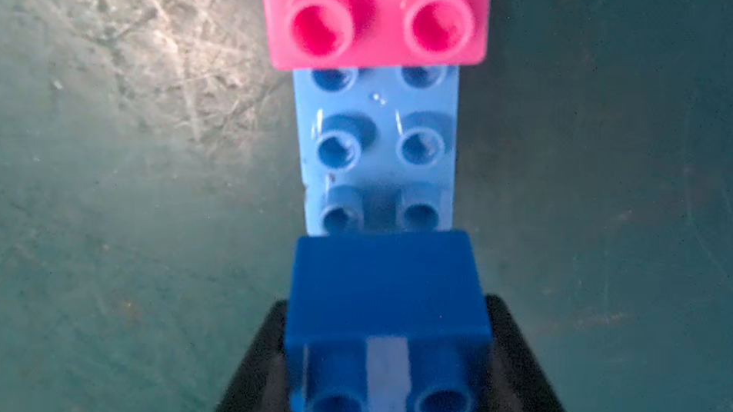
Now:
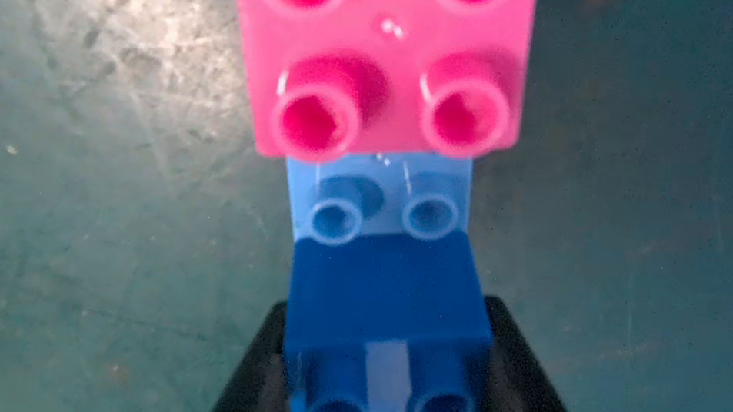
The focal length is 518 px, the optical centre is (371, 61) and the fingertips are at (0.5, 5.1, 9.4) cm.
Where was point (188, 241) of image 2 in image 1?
[206, 183]
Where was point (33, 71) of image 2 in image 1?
[85, 12]
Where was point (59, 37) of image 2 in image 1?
out of view
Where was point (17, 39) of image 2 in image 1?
out of view
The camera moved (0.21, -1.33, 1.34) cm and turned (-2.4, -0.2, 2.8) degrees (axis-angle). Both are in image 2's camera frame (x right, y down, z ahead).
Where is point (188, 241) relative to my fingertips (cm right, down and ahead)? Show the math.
Same point in image 1: (206, 183)
Lens distortion: small
Without the rotation = (206, 183) rotated by (2.4, 0.2, -2.8) degrees = (215, 168)
Disparity in y = 168 - 241 = -73 px
Pixels from centre = 168 - 61 = 107 px
Depth = (focal length · move down - pixels from centre · move ahead) / disparity = (518 · (-1.33) - 107 · 1.34) / (-73) = (-688.94 - 143.38) / (-73) = -832.32 / (-73) = 11.4 cm
Right of the camera ≈ -4.0 cm
Down from the camera ≈ 3.7 cm
Offset = (right, down, depth) - fingertips = (-4.0, 3.7, 11.4) - (0.5, 5.1, 9.4) = (-4.5, -1.4, 2.0) cm
Between the fingers? no
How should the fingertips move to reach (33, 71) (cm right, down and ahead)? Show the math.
Same point in image 1: (85, 12)
Lens distortion: small
Without the rotation = (85, 12) rotated by (2.4, 0.2, -2.8) degrees = (84, 4)
Disparity in y = 4 - 71 = -67 px
Pixels from centre = 4 - 61 = -57 px
Depth = (focal length · move down - pixels from centre · move ahead) / disparity = (518 · (-1.33) - (-57) · 1.34) / (-67) = (-688.94 - (-76.38)) / (-67) = -612.56 / (-67) = 9.1 cm
Right of the camera = (x - centre x) · depth / focal length = (33 - 371) · 9.1 / 518 = -5.9 cm
Down from the camera = (y - centre y) · depth / focal length = (71 - 61) · 9.1 / 518 = 0.2 cm
Offset = (right, down, depth) - fingertips = (-5.9, 0.2, 9.1) - (0.5, 5.1, 9.4) = (-6.4, -4.9, -0.3) cm
Between the fingers? no
